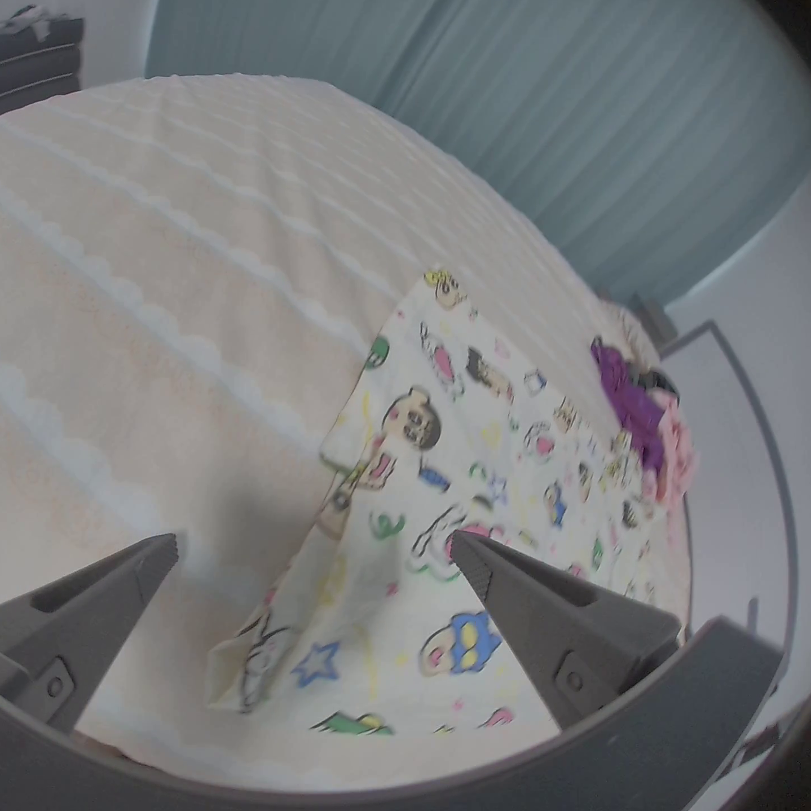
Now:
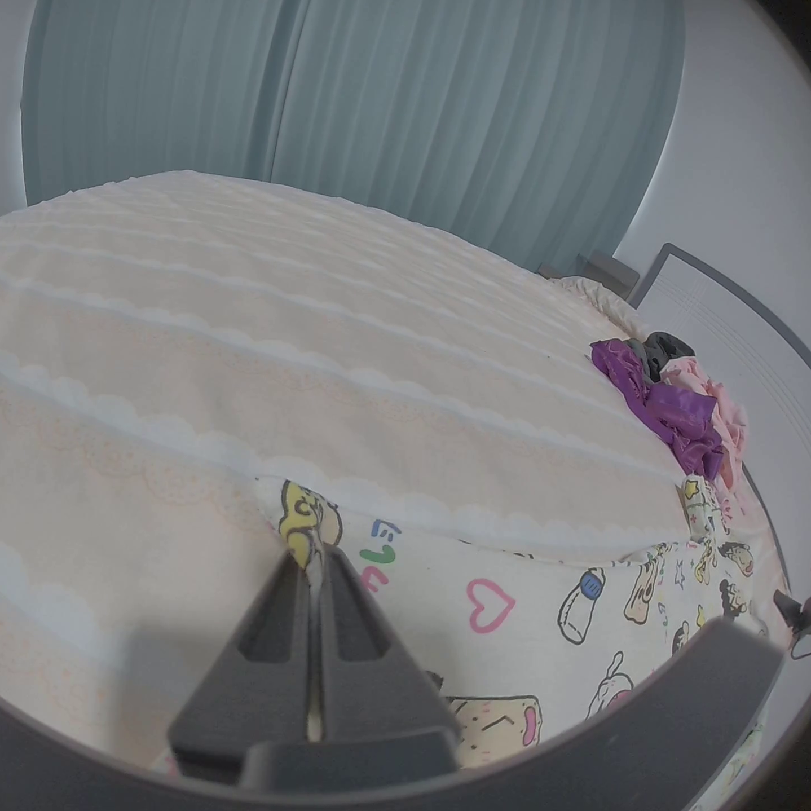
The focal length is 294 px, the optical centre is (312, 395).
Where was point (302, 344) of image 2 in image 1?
[440, 246]
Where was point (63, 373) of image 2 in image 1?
[347, 210]
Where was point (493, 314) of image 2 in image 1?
[535, 285]
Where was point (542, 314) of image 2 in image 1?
[571, 306]
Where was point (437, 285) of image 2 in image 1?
[507, 252]
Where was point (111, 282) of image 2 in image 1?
[343, 172]
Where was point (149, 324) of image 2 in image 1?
[376, 206]
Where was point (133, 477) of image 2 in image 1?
[392, 259]
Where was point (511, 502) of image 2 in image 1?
[512, 342]
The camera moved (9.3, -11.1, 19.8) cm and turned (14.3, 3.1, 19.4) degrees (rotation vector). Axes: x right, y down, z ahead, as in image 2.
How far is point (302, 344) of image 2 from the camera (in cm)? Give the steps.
In image 1: (440, 246)
Lens distortion: too large to triangulate
Depth by eye: about 18.2 cm
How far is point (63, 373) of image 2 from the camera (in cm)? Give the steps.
In image 1: (347, 210)
Lens distortion: too large to triangulate
Depth by eye: about 12.2 cm
